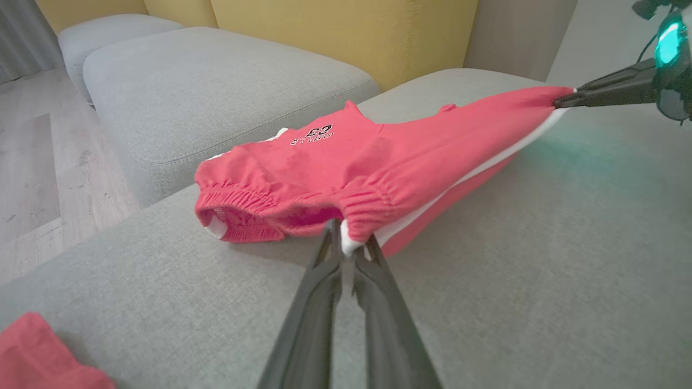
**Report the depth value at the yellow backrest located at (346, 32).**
69.7 centimetres

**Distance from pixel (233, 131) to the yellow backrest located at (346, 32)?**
45.3 centimetres

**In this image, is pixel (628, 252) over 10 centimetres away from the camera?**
yes

